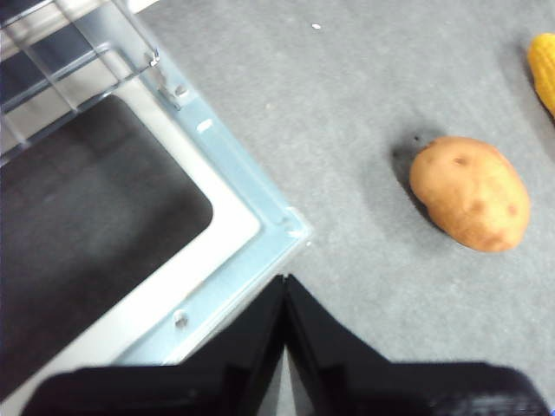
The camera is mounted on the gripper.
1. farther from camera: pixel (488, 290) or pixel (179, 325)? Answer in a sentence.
Pixel (488, 290) is the more distant one.
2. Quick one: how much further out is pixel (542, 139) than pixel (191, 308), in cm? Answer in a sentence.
The gap is 15.3 centimeters.
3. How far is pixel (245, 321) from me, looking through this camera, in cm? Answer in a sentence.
Pixel (245, 321) sits about 9.6 centimeters away.
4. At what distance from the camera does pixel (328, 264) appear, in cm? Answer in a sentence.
It's roughly 28.2 centimeters from the lens.
